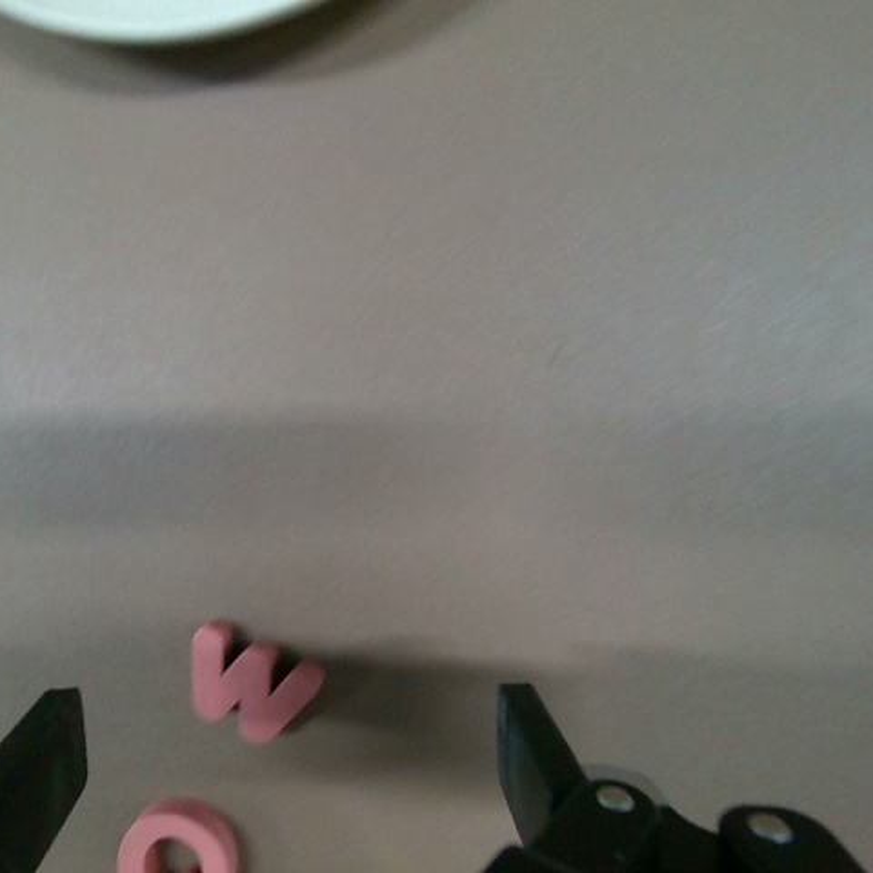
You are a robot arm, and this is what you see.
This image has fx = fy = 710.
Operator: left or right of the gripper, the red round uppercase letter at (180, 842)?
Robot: Should be left.
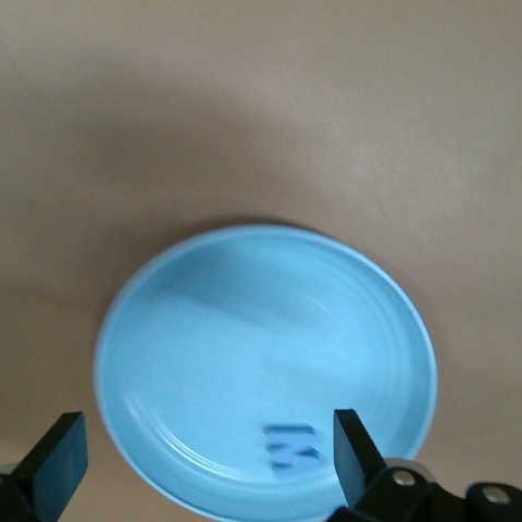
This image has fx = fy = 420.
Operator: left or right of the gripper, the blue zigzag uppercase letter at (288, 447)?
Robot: Should be right.
